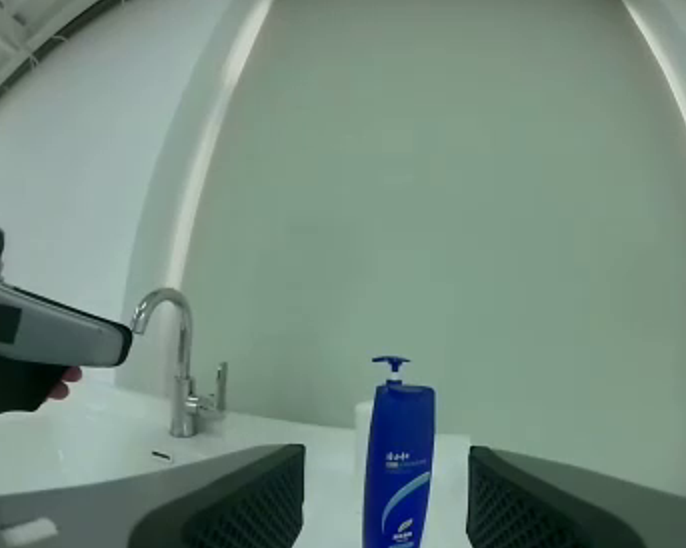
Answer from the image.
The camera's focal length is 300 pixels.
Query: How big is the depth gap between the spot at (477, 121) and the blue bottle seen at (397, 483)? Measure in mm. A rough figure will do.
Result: My estimate is 546 millimetres.
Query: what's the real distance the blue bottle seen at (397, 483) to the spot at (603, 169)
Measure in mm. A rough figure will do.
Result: Around 913 millimetres, point to point.
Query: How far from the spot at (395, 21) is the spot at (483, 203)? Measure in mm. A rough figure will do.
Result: It's about 777 millimetres.
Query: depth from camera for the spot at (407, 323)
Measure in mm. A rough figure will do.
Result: 651 millimetres.
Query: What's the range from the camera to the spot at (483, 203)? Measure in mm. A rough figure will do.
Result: Its depth is about 680 millimetres.
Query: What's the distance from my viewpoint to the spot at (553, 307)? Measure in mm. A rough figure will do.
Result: Estimated at 586 millimetres.
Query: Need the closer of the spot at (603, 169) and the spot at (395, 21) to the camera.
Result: The spot at (603, 169), by the look of it.
